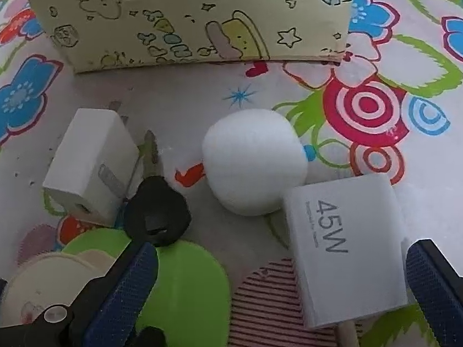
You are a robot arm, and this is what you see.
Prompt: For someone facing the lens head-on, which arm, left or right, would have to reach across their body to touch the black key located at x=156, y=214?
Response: Left.

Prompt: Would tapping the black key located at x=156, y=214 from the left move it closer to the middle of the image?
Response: Yes.

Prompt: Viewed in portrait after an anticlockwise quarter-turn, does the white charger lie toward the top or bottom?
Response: Bottom.

